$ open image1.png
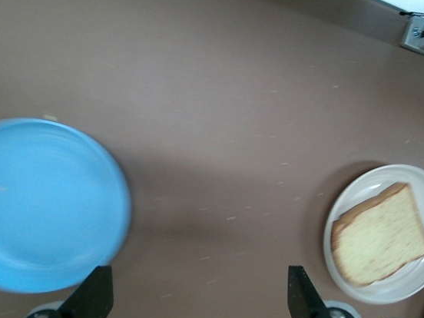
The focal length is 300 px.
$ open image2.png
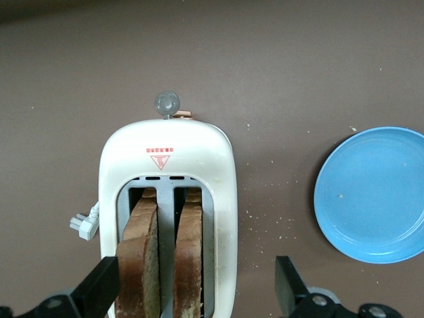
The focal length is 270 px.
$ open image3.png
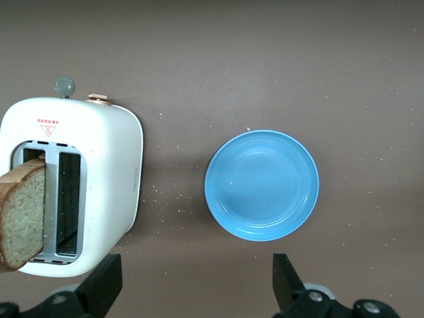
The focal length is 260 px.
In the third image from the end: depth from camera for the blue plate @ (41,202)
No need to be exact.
36 cm

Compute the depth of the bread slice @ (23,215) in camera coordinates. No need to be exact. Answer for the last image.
27 cm

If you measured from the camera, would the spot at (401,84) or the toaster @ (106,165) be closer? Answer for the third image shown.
the toaster @ (106,165)

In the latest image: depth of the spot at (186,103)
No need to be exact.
45 cm

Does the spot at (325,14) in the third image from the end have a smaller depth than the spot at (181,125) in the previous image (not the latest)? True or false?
false

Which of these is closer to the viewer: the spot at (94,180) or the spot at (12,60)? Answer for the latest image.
the spot at (94,180)

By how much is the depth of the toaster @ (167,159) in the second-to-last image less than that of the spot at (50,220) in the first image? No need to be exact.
13 cm

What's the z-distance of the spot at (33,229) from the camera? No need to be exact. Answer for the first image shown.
36 cm

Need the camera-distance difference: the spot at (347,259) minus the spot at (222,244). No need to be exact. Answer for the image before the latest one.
16 cm

